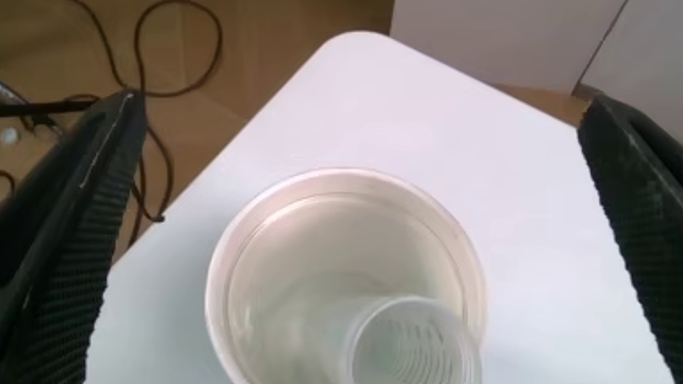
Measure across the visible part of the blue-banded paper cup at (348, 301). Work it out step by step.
Actual size ≈ 7.7 cm
Opposite edges: (206, 289), (486, 313)
Size in pixels = √((486 - 206)² + (313 - 289)²) = 281 px
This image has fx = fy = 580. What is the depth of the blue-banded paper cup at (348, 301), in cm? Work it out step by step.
Depth = focal length · actual size / size in pixels = 580 · 7.7 / 281 = 15.9 cm
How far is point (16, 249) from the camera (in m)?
0.081
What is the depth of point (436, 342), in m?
0.153
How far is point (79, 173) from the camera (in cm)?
9.2
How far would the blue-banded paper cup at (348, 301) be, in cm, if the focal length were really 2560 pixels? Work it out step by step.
Depth = focal length · actual size / size in pixels = 2560 · 7.7 / 281 = 70.1 cm
